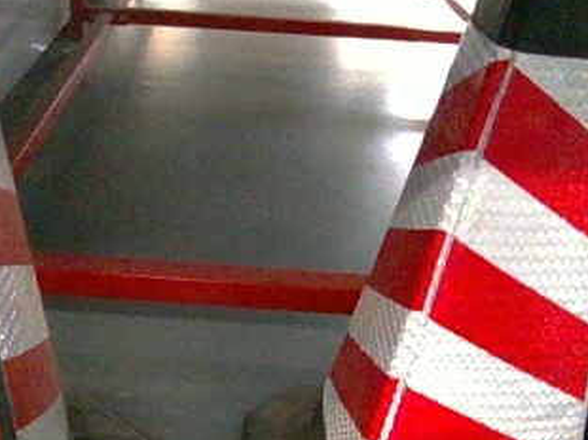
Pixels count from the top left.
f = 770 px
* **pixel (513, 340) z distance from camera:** 24.1 inches.
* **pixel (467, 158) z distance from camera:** 22.3 inches.
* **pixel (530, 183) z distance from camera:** 22.3 inches.
